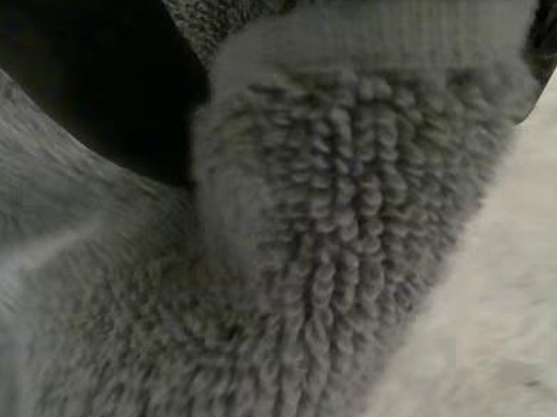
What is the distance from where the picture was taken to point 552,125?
2.153 ft

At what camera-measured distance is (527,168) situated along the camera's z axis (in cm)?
63.9

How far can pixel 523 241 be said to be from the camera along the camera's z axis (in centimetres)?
60.4

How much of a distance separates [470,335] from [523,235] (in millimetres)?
127

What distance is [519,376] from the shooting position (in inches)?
21.50

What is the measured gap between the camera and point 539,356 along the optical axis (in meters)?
0.550

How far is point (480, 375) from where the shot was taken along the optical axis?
554 millimetres

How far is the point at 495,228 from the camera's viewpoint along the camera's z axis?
0.617 meters

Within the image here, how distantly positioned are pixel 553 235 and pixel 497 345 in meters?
0.138

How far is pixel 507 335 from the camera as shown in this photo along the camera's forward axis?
565 millimetres

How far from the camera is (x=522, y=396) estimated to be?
53.8 cm

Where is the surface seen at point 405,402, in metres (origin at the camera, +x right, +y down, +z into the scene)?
(0.129, 0.197, 0.558)

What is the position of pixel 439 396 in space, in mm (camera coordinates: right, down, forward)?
(163, 190, 553)

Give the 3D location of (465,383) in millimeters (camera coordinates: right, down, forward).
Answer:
(189, 177, 554)
